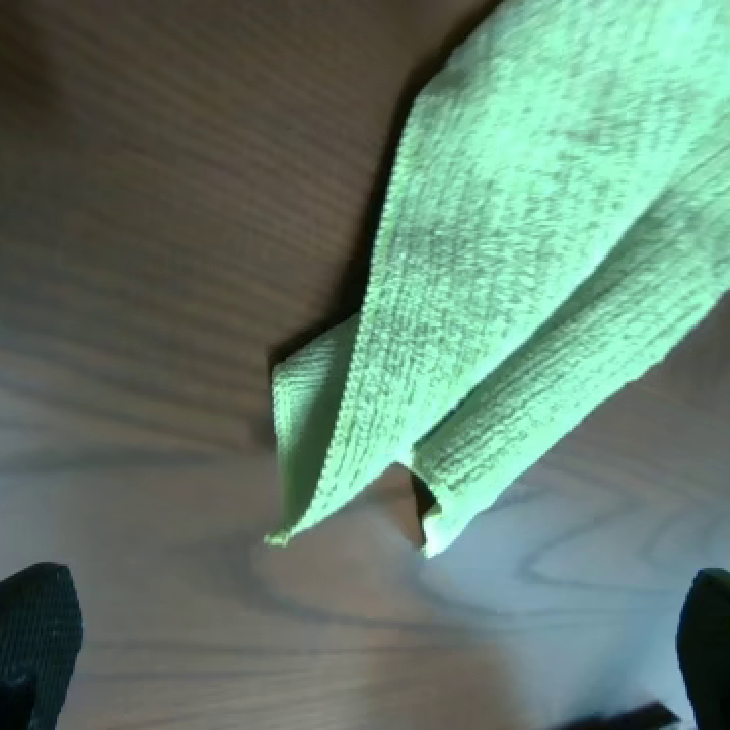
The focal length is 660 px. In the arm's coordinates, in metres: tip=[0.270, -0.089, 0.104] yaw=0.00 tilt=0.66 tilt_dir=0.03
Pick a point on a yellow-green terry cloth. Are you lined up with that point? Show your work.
Yellow-green terry cloth: at (591, 199)
Where the gripper would land if lowered straight down: (106, 341)
Offset right in the image ~ 0.149 m
Offset up in the image ~ 0.029 m
Image right, in the arm's axes = (cos(yaw), sin(yaw)) = (cos(0.00), sin(0.00)) = (1.000, 0.000)
Image up, in the arm's axes = (-sin(yaw), cos(yaw)) = (0.000, 1.000)
Move = offset right * image right + offset up * image up = 0.149 * (1.000, 0.000) + 0.029 * (0.000, 1.000) = (0.149, 0.029) m
Goal = tip + move = (0.270, -0.089) + (0.149, 0.029) = (0.419, -0.060) m
Distance to move = sqrt(0.149**2 + 0.029**2) = 0.152 m
Lined up (within 0.02 m)? 0.152 >= 0.02, so no
